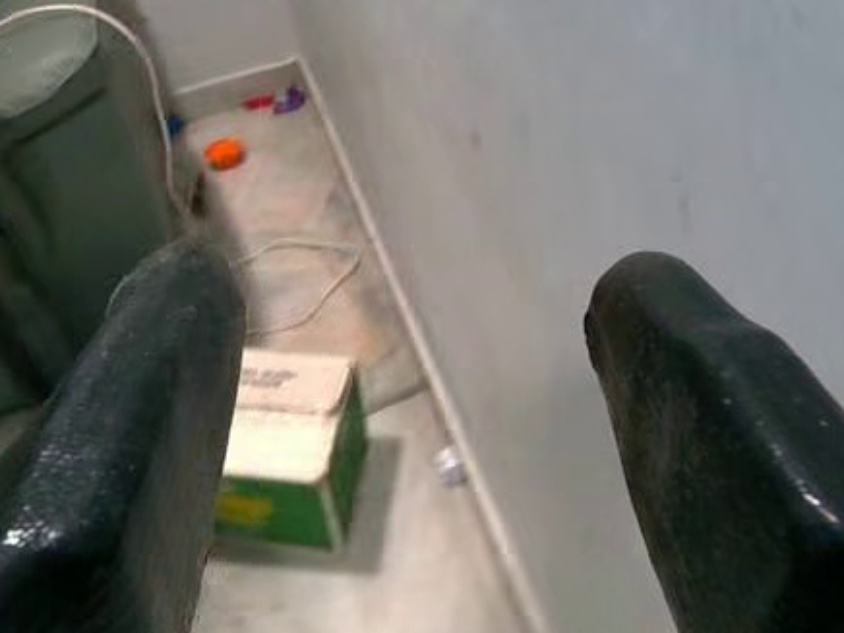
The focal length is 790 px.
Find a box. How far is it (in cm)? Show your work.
Location: (295, 457)
Opposite edges: (280, 541), (313, 355)
Apparent size = √((313 - 280)² + (541 - 355)²) = 189 px
True size ≈ 22.5 cm
Depth = focal length · true size / apparent size = 790 · 22.5 / 189 = 94.0 cm
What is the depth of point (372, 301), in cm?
118.3
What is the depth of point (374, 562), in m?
0.931
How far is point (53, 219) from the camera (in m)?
0.928
